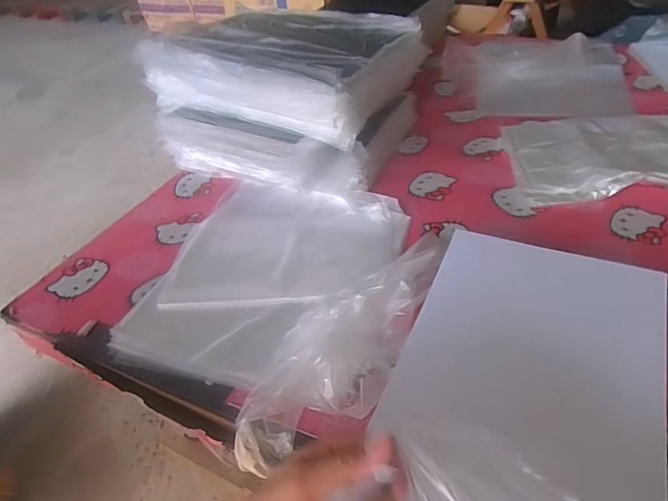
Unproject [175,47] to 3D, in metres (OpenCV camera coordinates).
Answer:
(-0.263, -0.339, 0.811)

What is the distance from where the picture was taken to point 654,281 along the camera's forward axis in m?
0.503

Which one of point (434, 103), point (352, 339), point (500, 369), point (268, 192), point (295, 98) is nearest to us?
point (500, 369)

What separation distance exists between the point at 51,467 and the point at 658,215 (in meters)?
1.784

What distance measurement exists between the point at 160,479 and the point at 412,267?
4.029 ft

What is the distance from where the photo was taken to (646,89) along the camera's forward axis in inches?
38.99

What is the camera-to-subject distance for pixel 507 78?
1.067m

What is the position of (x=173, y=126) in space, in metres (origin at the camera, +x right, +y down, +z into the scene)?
(-0.265, -0.206, 0.804)

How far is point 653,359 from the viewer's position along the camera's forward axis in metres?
0.443

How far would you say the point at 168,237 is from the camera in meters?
0.798

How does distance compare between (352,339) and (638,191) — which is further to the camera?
(638,191)

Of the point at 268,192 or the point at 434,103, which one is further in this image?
the point at 434,103

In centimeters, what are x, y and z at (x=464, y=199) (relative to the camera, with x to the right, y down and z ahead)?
(22.1, -8.6, 77.3)

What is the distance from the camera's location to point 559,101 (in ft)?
3.226

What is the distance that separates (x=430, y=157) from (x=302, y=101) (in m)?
0.310

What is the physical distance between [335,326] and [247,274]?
7.92 inches

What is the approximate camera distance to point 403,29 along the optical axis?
0.809 metres

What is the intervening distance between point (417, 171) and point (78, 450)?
1442 mm

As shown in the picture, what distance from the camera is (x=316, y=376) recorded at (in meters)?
0.504

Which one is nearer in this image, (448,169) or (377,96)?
(377,96)

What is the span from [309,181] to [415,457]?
1.787 ft

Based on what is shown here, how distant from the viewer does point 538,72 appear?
1097mm

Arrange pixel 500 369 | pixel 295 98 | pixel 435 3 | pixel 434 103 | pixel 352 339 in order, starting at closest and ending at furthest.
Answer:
pixel 500 369, pixel 352 339, pixel 295 98, pixel 434 103, pixel 435 3
